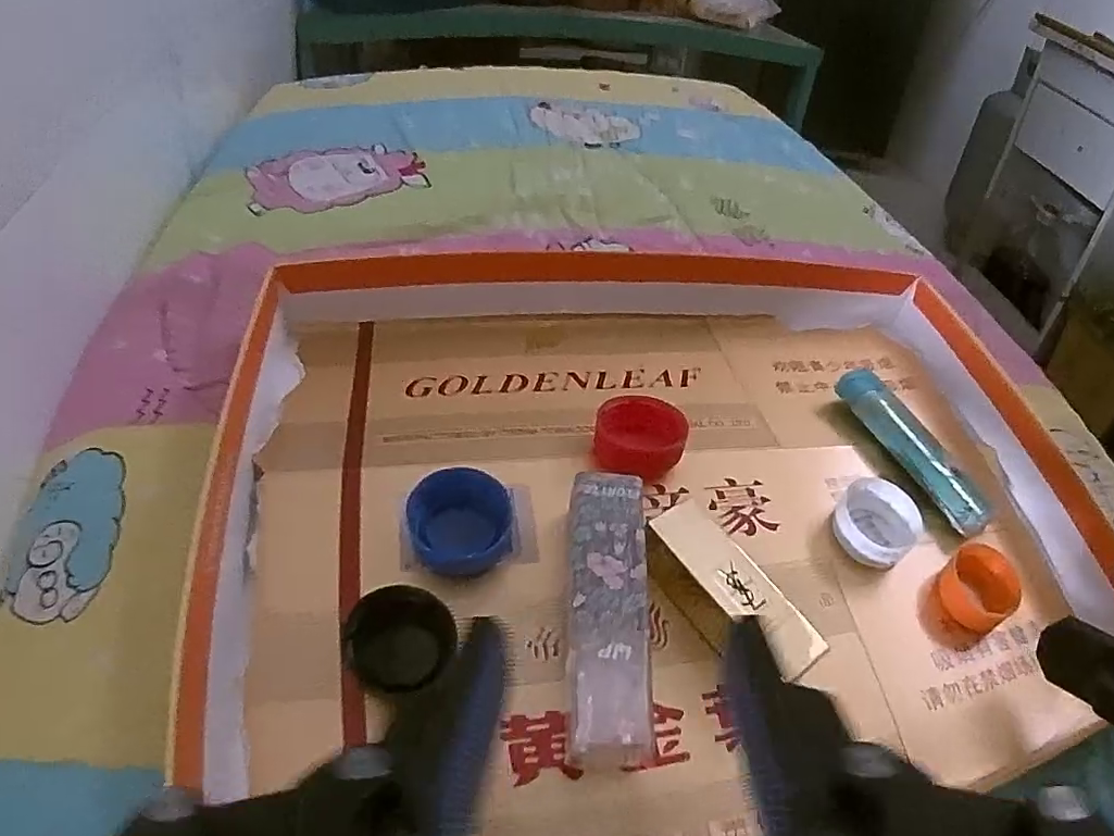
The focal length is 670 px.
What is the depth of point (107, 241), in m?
0.254
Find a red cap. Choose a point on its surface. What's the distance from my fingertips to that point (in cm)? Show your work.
Where the fingertips would meet: pixel (618, 635), depth ≈ 13.1 cm
Red cap: pixel (640, 432), depth ≈ 22.1 cm
Forward = object depth - fingertip depth = 22.1 - 13.1 = 9.0 cm
Right of the fingertips ≈ 0.7 cm
Down from the fingertips ≈ -4.5 cm
Straight-line distance = √(forward² + right² + down²) = √(9.0² + 0.7² + (-4.5)²) = 10.1 cm
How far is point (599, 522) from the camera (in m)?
0.179
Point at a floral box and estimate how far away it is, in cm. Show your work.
Location: (608, 616)
Edges: (567, 622), (650, 621)
Span in the image = √((650 - 567)² + (622 - 621)²) = 83 px
Real span ≈ 2.1 cm
Distance from the camera = focal length × real span / span in the image = 670 × 2.1 / 83 = 17.0 cm
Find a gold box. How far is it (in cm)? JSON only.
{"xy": [733, 589], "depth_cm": 17.4}
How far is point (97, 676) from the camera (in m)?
0.140
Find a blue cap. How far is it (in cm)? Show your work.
Location: (461, 521)
Edges: (403, 522), (517, 522)
Span in the image = 517 - 403 = 114 px
Real span ≈ 3.2 cm
Distance from the camera = focal length × real span / span in the image = 670 × 3.2 / 114 = 18.8 cm
